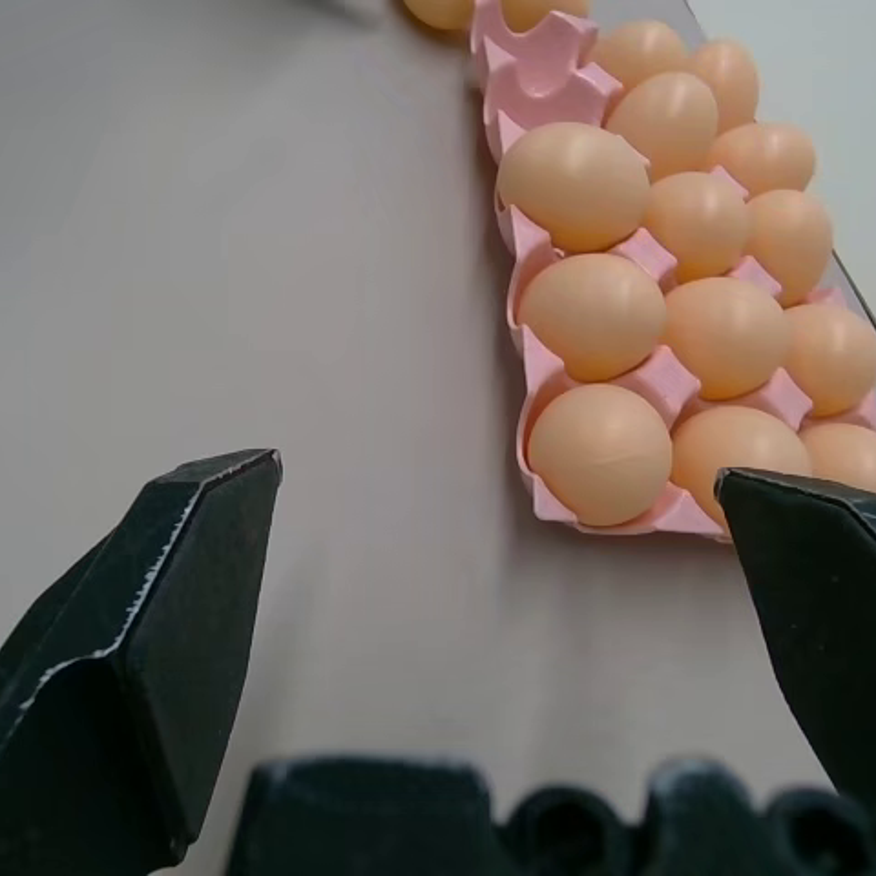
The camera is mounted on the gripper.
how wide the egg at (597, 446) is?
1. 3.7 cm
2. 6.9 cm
1.

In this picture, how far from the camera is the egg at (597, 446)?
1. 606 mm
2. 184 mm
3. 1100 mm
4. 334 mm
2.

